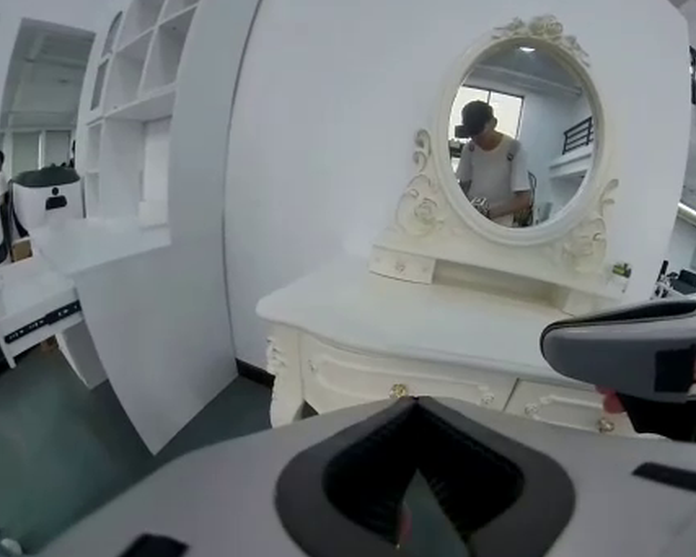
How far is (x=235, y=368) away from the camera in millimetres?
1254

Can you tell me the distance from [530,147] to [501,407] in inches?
27.06

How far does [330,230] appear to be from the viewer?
0.816 meters

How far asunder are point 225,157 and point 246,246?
357 mm

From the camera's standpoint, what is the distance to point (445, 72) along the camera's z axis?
52.8 centimetres

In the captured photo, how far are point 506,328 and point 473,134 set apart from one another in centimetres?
53.8

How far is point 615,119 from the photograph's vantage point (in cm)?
35.7

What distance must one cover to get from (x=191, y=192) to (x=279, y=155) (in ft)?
1.103

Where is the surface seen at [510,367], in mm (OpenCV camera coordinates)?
(247, 142, 312)

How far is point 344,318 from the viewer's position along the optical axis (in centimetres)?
44.1

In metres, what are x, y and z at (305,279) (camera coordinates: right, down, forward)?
(-0.101, 0.002, 0.598)

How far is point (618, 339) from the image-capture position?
0.062 meters

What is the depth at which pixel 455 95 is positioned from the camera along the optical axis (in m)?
0.528

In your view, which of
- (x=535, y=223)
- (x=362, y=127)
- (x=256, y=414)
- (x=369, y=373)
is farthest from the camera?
(x=256, y=414)

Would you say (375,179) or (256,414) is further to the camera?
(256,414)

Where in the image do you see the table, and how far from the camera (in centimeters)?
(429,328), 42.0 centimeters

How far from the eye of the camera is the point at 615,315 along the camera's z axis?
85 mm

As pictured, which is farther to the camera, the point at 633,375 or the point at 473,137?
the point at 473,137
